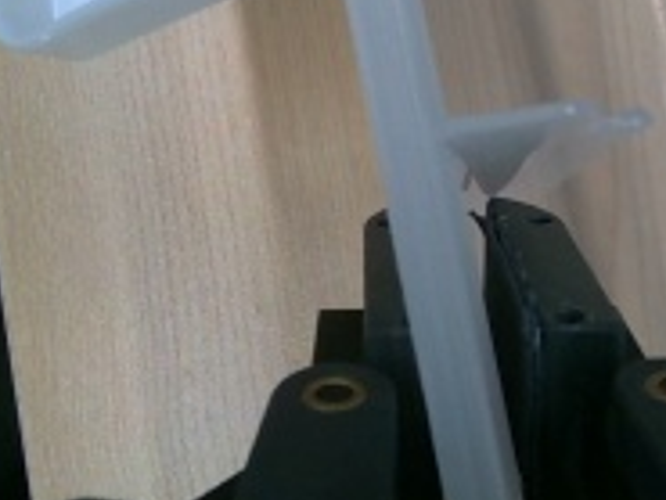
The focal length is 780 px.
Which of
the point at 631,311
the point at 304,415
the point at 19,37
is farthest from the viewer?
the point at 631,311

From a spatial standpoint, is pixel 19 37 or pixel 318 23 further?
pixel 318 23

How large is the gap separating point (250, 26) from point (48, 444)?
0.093 metres

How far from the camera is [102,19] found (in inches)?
3.50

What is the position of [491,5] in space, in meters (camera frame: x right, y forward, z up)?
(0.033, 0.156, 0.050)

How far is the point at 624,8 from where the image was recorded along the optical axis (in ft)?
0.506

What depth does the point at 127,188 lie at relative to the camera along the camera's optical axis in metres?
0.162

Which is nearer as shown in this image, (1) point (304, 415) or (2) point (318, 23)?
(1) point (304, 415)

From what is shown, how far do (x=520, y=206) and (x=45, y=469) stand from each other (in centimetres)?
11.0

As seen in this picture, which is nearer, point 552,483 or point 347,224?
point 552,483

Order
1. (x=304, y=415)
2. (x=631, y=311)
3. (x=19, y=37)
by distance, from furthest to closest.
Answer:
(x=631, y=311) → (x=19, y=37) → (x=304, y=415)

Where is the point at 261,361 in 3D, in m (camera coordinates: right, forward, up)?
(-0.014, 0.158, -0.022)

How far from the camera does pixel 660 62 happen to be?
6.03 inches

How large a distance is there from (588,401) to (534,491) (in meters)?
0.011

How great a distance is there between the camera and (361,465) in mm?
64

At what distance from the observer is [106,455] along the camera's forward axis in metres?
0.160

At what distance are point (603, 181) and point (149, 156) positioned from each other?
3.62 inches

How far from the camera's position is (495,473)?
64 mm

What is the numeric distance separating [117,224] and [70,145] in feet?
0.063

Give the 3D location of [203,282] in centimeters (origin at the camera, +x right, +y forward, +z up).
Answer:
(-2.6, 15.9, -0.6)

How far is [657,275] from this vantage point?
5.97 inches

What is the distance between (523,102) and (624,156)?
23 millimetres

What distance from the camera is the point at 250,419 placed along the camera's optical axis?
0.517 ft
